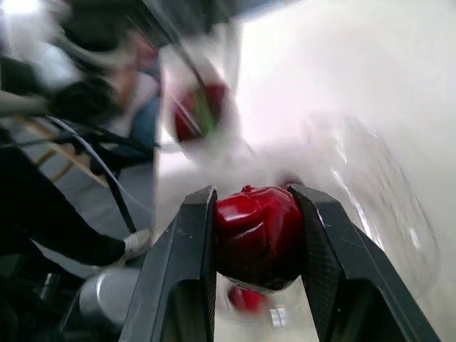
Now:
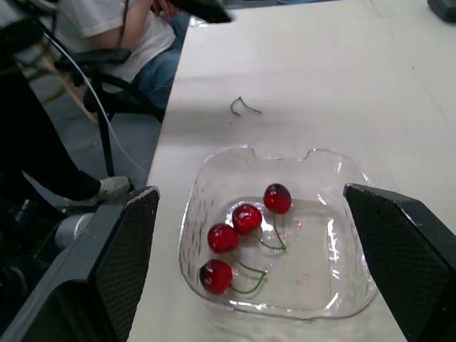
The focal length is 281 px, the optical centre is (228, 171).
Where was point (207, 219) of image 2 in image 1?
hidden
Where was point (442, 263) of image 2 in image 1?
on the gripper
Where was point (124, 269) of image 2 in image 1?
on the gripper
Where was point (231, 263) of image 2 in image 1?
hidden
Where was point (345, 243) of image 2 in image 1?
[379, 216]
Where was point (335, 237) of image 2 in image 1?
[366, 213]
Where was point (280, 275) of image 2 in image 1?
hidden
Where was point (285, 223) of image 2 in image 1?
hidden
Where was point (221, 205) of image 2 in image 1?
hidden
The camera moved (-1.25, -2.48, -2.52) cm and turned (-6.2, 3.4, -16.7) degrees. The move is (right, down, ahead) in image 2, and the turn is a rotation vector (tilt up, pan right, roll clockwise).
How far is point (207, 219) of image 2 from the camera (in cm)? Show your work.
In image 1: hidden, so can't triangulate
Depth by eye ≈ 31.5 cm
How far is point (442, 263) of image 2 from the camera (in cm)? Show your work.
In image 1: it moves with the camera, so can't triangulate
Depth by eye ≈ 5.9 cm
